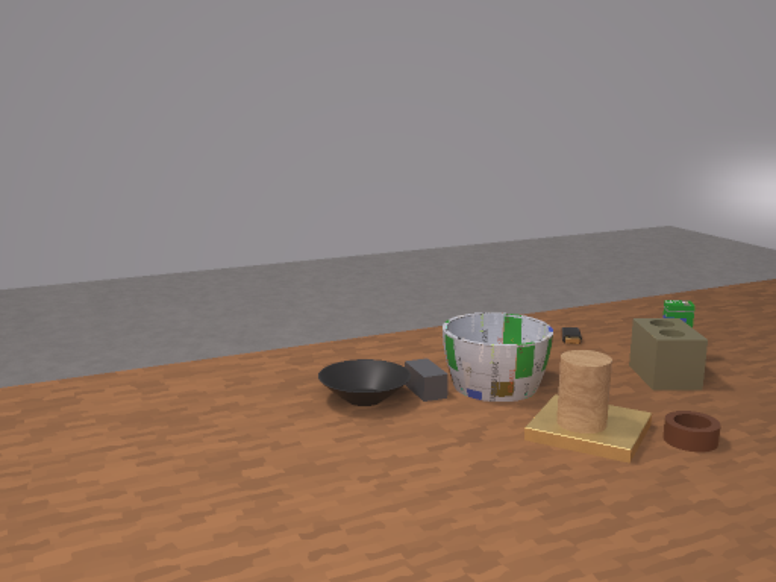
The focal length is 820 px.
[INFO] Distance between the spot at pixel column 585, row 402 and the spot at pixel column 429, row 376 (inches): 6.6
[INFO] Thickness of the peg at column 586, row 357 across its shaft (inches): 1.8
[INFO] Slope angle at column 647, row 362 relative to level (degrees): 90
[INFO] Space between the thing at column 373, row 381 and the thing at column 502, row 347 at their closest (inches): 1.7
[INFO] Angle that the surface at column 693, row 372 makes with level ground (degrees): 90
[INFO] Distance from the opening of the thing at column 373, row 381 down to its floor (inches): 0.9
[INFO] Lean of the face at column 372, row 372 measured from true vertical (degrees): 48
